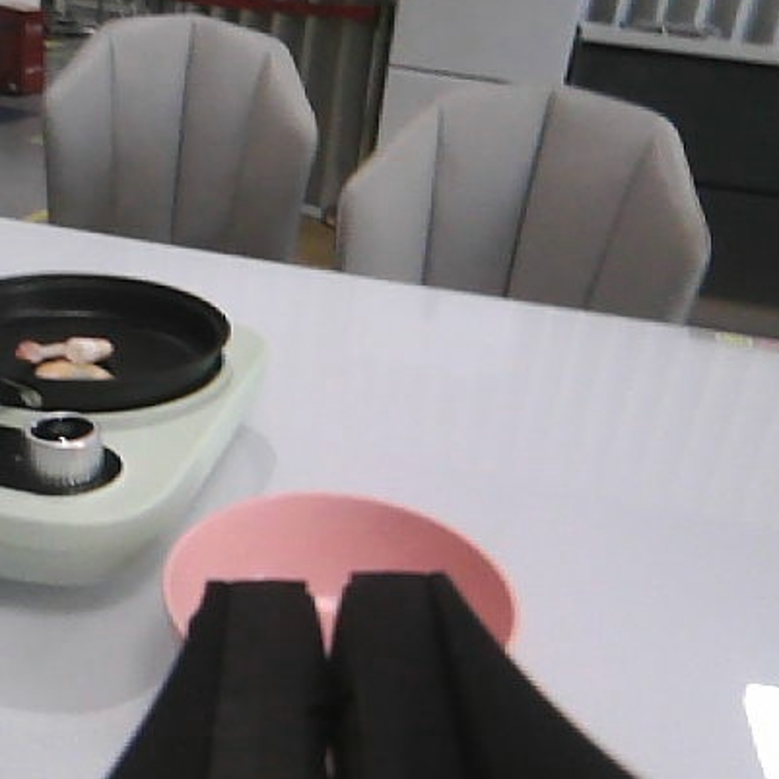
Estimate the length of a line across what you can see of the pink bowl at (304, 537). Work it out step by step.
Physical size ≈ 12.9 cm
Edges: (168, 562), (500, 572)
Size in pixels = √((500 - 168)² + (572 - 562)²) = 332 px
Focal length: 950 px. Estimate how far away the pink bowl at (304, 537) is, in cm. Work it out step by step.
Distance = focal length × physical size / size in pixels = 950 × 12.9 / 332 = 36.9 cm
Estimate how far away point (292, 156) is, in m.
1.695
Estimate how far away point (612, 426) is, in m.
0.666
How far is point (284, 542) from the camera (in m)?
0.399
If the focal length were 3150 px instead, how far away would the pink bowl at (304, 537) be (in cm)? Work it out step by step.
Distance = focal length × physical size / size in pixels = 3150 × 12.9 / 332 = 122.4 cm
